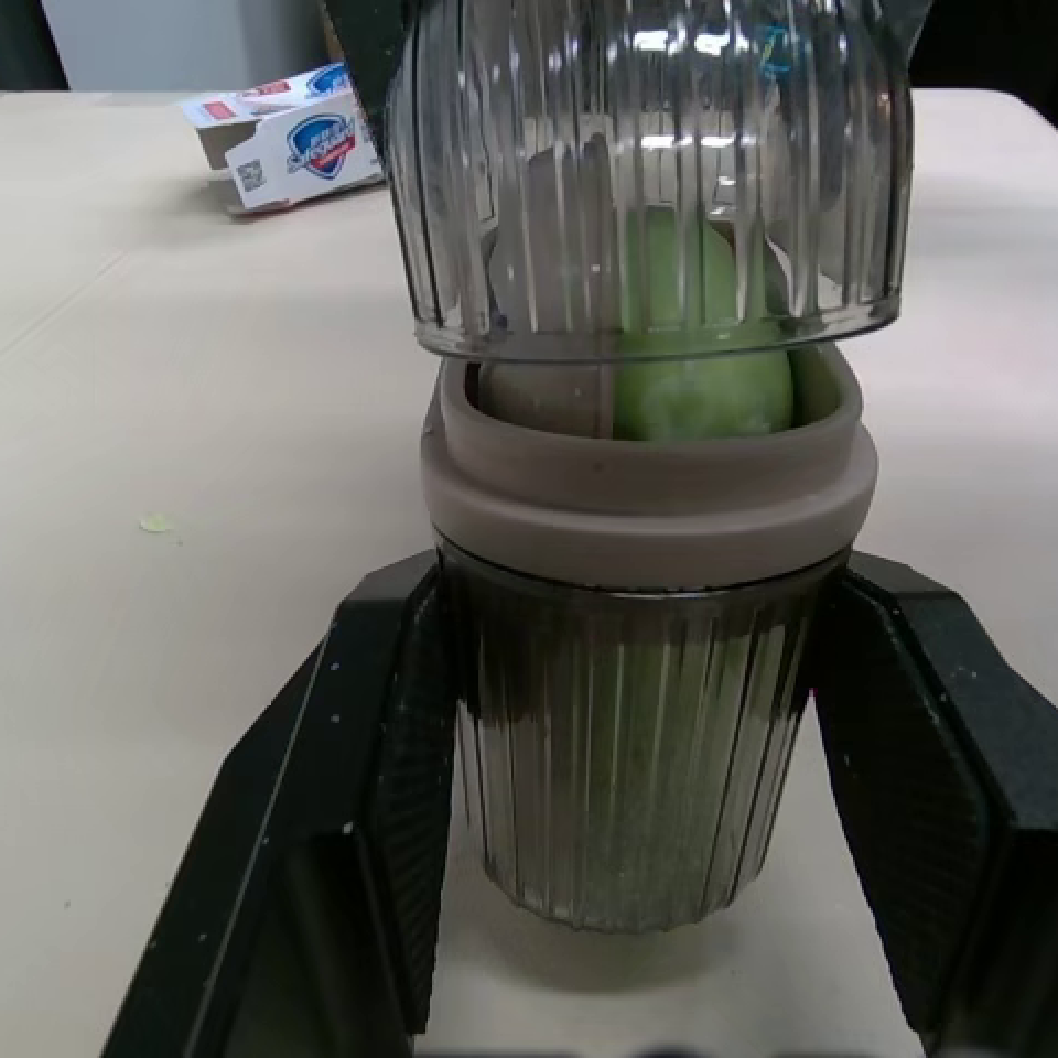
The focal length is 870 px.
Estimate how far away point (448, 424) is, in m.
0.082
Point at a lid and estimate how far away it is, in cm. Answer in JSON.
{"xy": [702, 241], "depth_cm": 6.8}
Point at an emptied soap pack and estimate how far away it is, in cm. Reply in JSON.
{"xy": [292, 142], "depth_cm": 34.1}
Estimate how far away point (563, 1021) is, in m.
0.107
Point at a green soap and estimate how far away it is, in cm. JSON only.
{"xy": [737, 395], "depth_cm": 7.4}
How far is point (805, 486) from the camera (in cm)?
7.6
